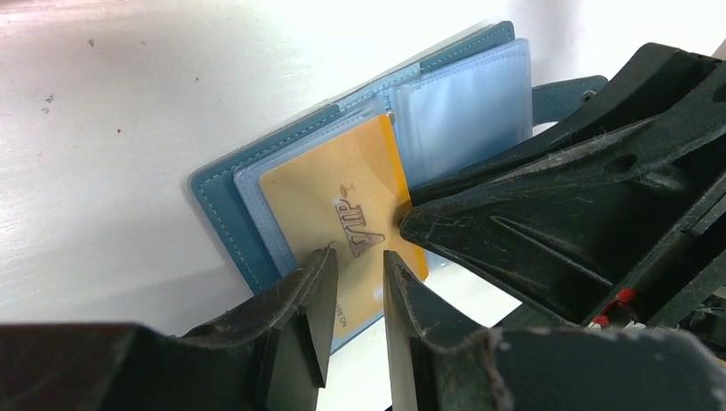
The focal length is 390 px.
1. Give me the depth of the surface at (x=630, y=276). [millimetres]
136 millimetres
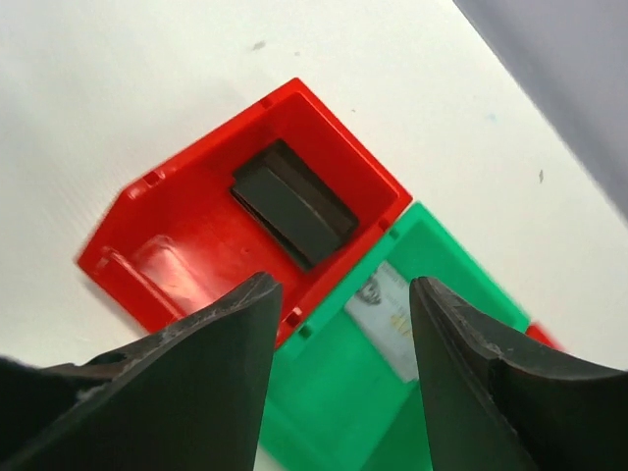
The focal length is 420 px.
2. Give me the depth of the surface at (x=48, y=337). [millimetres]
276 millimetres
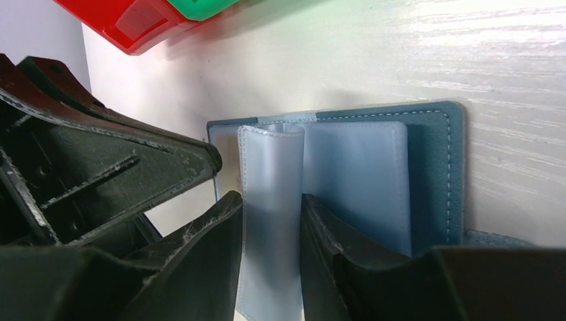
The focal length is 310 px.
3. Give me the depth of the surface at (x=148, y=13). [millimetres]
174 millimetres
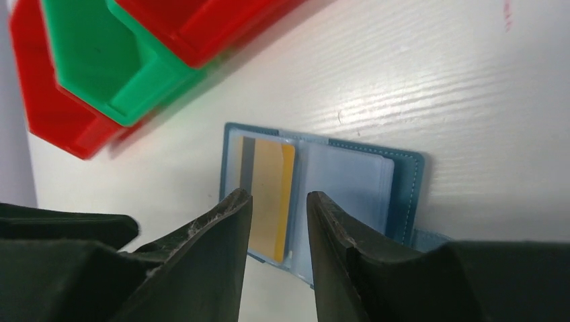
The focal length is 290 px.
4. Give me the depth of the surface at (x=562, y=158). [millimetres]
124 millimetres
